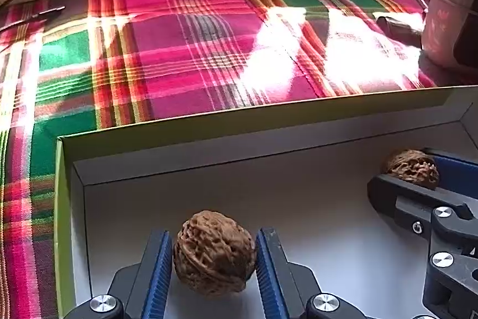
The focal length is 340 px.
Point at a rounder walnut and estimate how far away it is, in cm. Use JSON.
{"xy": [213, 252], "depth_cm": 10.3}
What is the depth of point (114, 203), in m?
0.143
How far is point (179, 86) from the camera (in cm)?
18.9
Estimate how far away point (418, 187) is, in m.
0.125
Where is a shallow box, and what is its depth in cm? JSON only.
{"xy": [268, 137], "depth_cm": 15.1}
